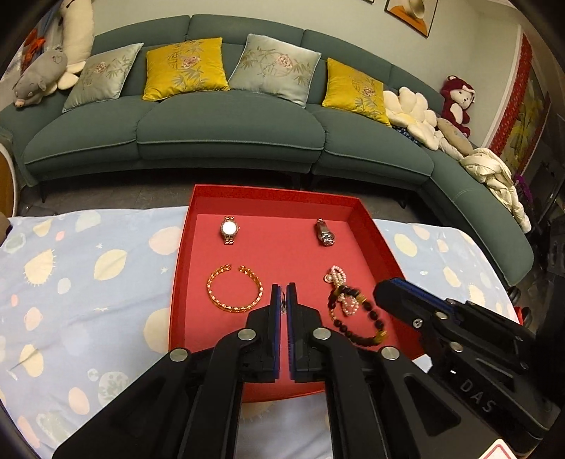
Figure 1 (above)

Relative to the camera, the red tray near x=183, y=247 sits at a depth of 7.7 in.
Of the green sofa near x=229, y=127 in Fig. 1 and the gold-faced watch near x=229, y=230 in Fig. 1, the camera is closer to the gold-faced watch.
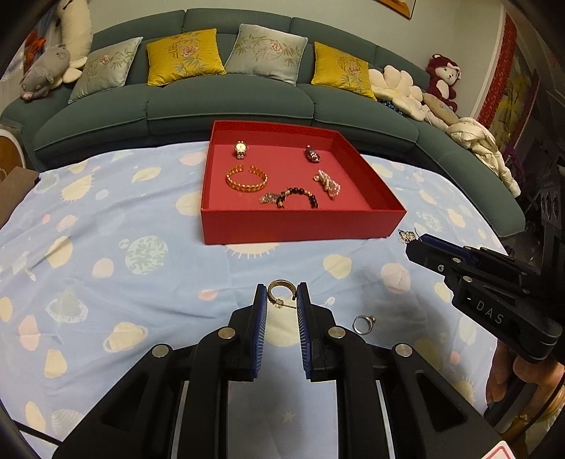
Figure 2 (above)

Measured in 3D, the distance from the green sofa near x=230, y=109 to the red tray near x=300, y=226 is 28.6 in.
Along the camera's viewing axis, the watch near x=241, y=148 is 13.2 in out.
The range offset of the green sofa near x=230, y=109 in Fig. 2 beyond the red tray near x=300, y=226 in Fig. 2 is 19.6 in.
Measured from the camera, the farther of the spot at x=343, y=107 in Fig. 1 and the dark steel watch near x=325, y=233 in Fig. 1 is the spot at x=343, y=107 in Fig. 1.
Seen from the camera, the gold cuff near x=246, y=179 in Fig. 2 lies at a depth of 12.0 in.
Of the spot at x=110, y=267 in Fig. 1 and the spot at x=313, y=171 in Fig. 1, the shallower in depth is the spot at x=110, y=267 in Fig. 1.
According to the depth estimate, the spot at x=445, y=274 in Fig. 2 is 4.8 in from the camera.
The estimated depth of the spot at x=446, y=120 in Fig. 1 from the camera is 48.6 in.
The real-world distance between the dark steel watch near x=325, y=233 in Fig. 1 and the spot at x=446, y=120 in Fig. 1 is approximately 72.9 in.
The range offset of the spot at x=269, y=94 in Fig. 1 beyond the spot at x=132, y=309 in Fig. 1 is 29.1 in.
